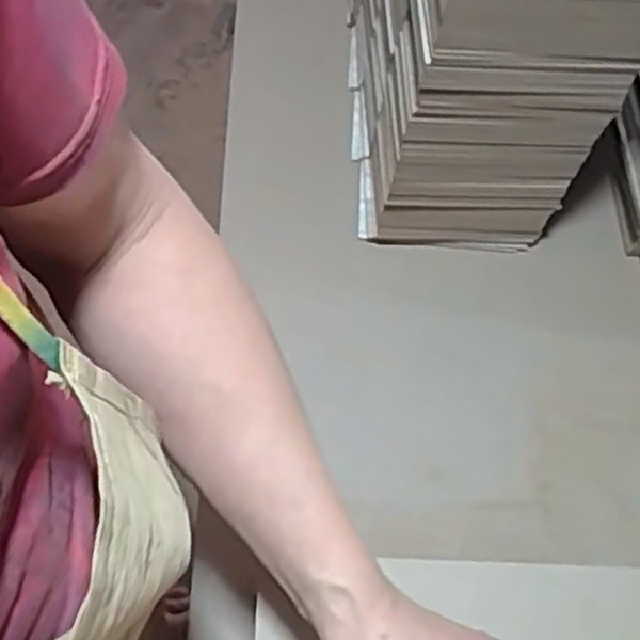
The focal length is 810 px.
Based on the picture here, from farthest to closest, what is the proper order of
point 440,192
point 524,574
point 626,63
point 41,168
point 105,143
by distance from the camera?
point 440,192 → point 626,63 → point 524,574 → point 105,143 → point 41,168

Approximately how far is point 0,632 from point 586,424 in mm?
572

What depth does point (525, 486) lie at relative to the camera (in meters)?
0.70

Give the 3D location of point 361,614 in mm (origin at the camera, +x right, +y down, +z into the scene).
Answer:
(19, 137, 378)

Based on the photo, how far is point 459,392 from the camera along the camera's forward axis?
74.8cm

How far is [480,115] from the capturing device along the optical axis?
2.097 ft

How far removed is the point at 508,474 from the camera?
2.333ft

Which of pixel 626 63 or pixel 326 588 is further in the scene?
pixel 626 63

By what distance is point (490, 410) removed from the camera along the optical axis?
2.421ft

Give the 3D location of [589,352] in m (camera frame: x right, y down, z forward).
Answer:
(0.253, 0.031, 0.762)

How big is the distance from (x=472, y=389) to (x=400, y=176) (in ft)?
0.68

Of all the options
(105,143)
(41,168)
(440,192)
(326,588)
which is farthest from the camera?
(440,192)

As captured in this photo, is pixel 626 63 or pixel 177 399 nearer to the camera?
pixel 177 399

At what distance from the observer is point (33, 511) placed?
300 millimetres

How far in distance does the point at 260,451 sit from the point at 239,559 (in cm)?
26.0

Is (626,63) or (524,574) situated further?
(626,63)

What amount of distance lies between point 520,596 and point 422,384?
0.840 ft

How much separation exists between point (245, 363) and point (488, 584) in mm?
249

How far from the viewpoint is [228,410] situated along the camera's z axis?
1.299 feet

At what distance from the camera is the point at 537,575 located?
53.4 cm

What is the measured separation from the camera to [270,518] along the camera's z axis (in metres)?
0.40

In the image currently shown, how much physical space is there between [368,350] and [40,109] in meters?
0.52

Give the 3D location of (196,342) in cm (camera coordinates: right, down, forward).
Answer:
(-6.0, 1.1, 39.2)
